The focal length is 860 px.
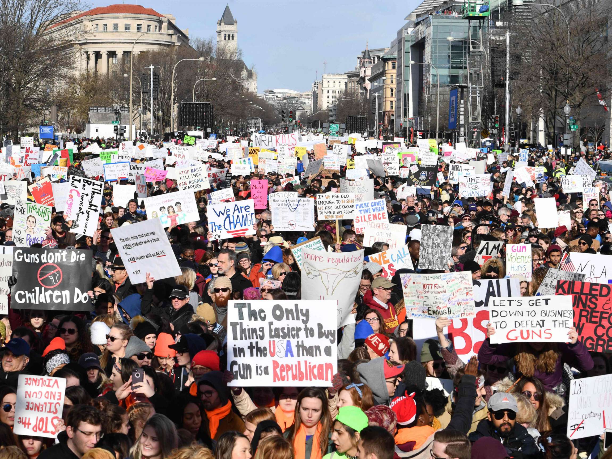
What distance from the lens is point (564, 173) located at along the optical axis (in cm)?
2307

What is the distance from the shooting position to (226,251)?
9.31 meters

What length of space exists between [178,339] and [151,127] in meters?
59.0

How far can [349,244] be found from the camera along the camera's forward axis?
11365mm

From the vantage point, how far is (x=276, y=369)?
5990 millimetres

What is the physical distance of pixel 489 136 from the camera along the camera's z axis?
5953 cm

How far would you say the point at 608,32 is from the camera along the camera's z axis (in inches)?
2068

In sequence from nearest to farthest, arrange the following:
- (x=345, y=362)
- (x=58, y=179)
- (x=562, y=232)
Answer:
(x=345, y=362) < (x=562, y=232) < (x=58, y=179)

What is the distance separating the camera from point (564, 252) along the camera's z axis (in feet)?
35.0

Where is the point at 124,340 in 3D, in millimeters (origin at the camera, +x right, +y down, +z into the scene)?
(-1393, 855, 6577)

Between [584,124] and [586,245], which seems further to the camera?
[584,124]

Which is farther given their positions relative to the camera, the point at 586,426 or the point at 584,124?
the point at 584,124

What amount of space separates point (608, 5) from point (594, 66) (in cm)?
1091

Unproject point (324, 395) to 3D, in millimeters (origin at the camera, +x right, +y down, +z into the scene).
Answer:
(120, 1064, 5494)

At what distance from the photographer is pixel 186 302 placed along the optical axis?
8.03 m

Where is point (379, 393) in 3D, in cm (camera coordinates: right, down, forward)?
(52, 116, 606)

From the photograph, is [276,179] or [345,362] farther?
[276,179]

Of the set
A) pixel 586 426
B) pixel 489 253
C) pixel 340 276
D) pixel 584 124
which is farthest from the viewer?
pixel 584 124

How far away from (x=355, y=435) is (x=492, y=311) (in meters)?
1.95

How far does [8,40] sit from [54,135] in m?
6.47

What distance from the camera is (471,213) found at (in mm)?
14700

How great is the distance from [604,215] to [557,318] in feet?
26.9

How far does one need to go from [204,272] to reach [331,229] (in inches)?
162
